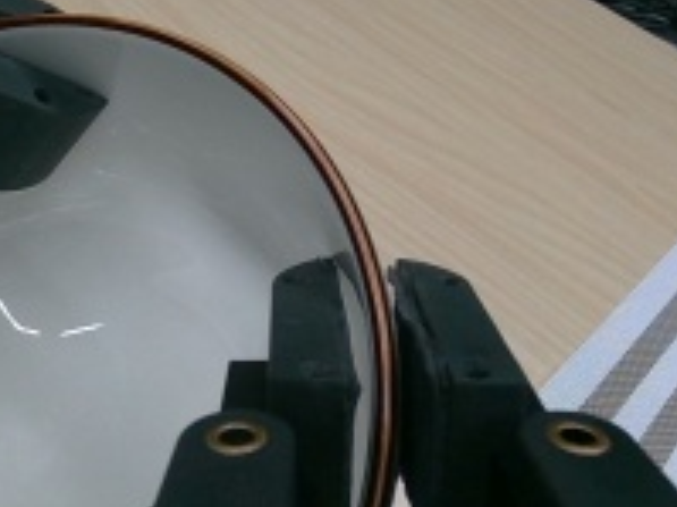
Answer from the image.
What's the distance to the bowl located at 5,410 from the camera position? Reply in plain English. Roughly 14 centimetres from the viewpoint.
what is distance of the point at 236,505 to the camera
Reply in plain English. About 6 centimetres.
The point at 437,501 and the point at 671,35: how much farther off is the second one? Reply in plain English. Approximately 196 centimetres.
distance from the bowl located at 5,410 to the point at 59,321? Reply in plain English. That's roughly 2 centimetres.
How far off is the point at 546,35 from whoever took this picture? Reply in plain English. Roughly 48 centimetres.
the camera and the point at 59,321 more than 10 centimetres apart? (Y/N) Y
